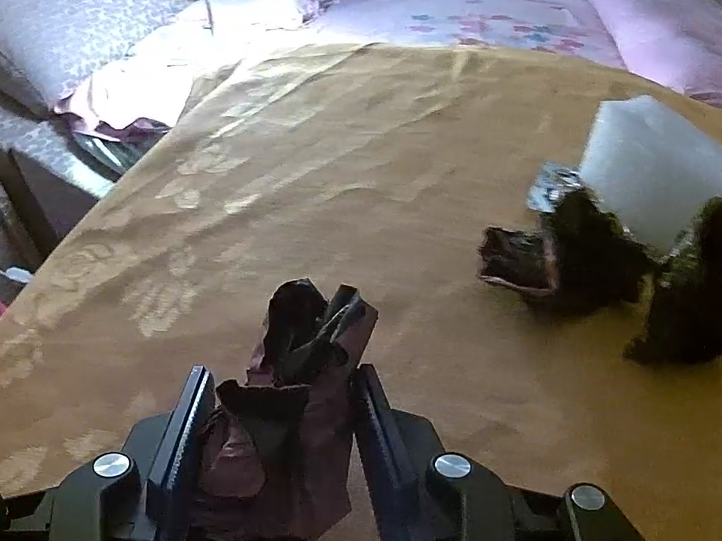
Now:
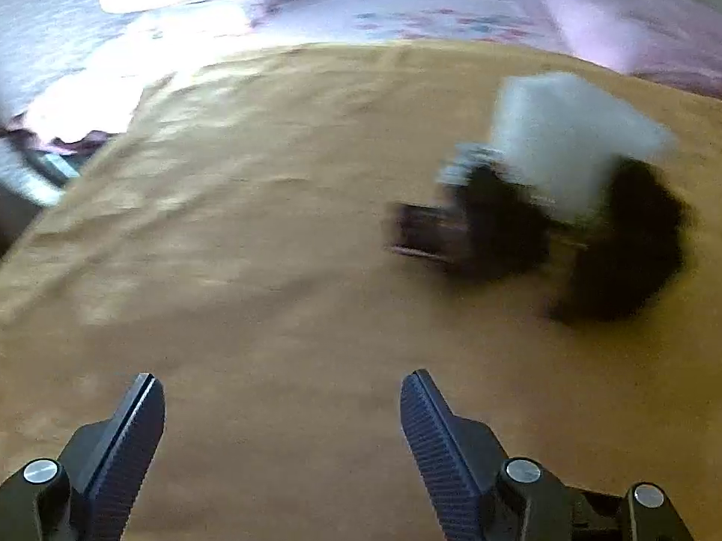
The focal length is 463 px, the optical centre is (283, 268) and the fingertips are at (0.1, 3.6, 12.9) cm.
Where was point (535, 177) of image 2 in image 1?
[616, 205]
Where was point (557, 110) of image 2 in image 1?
[643, 139]
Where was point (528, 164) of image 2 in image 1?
[609, 191]
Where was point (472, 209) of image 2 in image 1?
[559, 237]
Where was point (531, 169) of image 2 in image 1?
[612, 196]
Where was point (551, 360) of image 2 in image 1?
[627, 400]
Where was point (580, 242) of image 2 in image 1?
[657, 277]
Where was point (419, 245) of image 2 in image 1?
[501, 271]
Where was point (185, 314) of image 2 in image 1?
[252, 332]
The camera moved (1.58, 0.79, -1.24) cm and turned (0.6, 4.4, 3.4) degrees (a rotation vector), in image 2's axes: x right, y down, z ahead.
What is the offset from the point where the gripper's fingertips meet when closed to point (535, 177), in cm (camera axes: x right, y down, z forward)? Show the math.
In image 1: (616, 205)
Lens distortion: too large to triangulate
Estimated depth ≈ 18.9 cm
Right of the camera ≈ 11.8 cm
Down from the camera ≈ -4.2 cm
From the fingertips = (right, down, depth) - fingertips = (11.8, -4.2, 18.9) - (0.1, 3.6, 12.9) = (11.7, -7.8, 6.0) cm
Between the fingers? no
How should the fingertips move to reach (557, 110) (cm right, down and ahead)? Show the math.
In image 1: (643, 139)
Lens distortion: too large to triangulate
Estimated depth ≈ 17.0 cm
Right of the camera ≈ 12.2 cm
Down from the camera ≈ -7.0 cm
From the fingertips = (right, down, depth) - fingertips = (12.2, -7.0, 17.0) - (0.1, 3.6, 12.9) = (12.1, -10.6, 4.1) cm
Between the fingers? no
